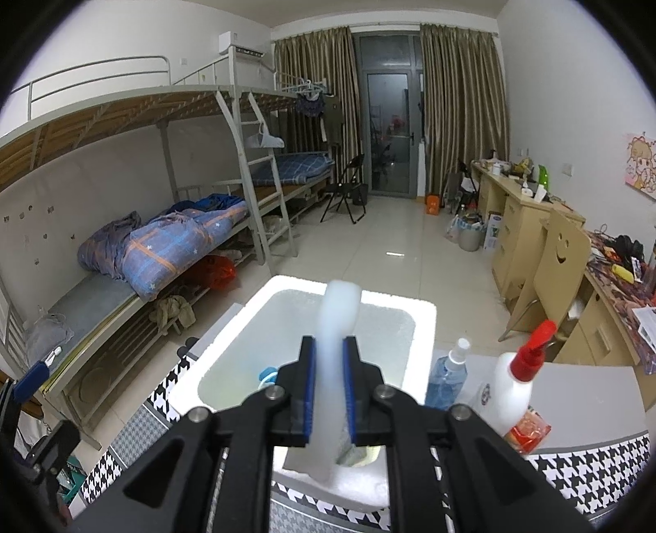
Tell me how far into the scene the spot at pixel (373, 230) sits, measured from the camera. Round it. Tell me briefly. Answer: It's 261 cm away.
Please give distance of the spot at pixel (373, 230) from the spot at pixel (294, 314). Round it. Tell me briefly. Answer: My estimate is 247 cm.
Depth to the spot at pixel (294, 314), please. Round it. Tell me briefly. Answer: Estimated at 27 cm.
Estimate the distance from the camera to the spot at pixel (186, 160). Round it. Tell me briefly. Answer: About 211 cm from the camera.
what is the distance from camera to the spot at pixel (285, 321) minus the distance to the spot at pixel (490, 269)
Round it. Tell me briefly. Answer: About -160 cm.
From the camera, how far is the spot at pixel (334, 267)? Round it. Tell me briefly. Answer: 204 cm.
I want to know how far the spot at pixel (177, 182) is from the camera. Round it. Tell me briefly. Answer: Somewhere near 207 cm.
